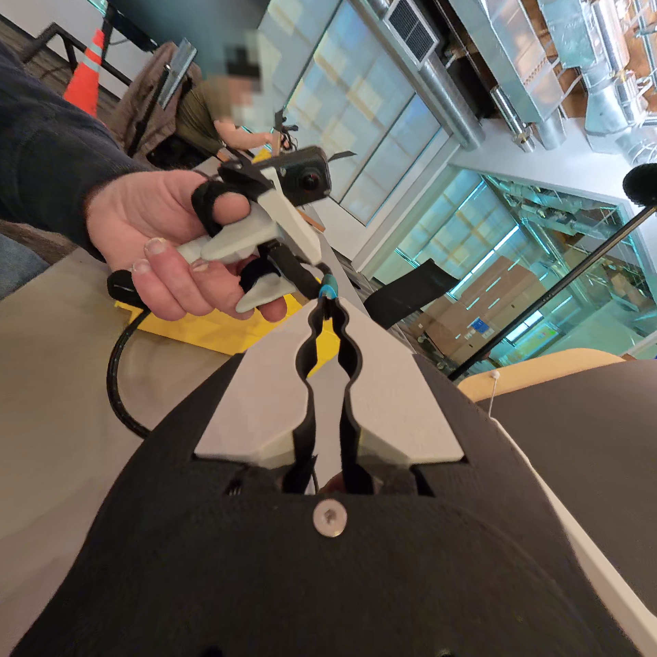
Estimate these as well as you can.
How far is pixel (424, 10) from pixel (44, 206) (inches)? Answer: About 212.7 inches.
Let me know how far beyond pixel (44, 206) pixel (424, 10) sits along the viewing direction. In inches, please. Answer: Just about 130.8 inches.
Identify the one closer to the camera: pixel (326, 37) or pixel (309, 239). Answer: Pixel (309, 239), I think.
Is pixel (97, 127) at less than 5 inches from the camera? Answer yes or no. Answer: no
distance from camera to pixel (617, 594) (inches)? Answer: About 7.3 inches.
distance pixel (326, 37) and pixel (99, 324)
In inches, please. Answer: Approximately 212.4 inches.
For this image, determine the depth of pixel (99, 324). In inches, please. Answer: 11.7 inches, roughly.
